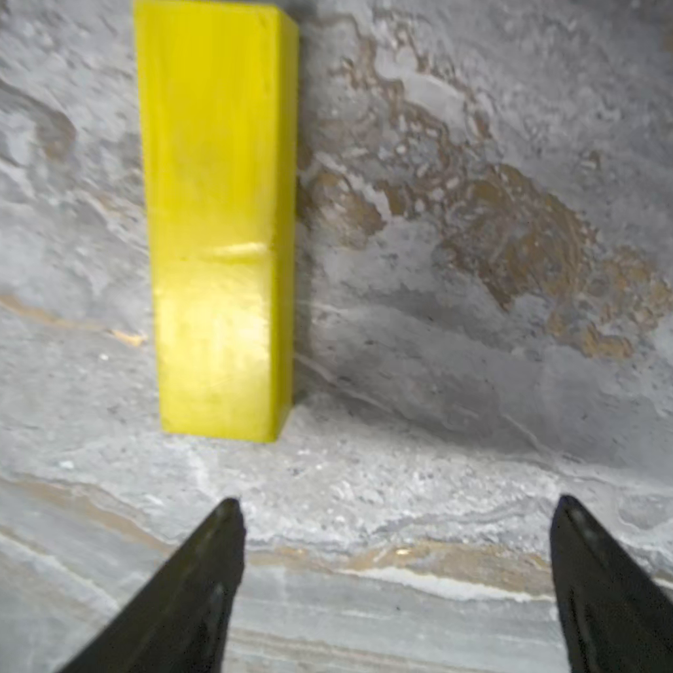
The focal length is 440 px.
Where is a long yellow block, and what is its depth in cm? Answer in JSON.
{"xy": [217, 215], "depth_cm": 9.4}
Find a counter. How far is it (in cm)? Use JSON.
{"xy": [607, 230], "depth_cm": 10.6}
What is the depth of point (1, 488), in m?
0.133
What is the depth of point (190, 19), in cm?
8.5
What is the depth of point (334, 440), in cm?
12.3
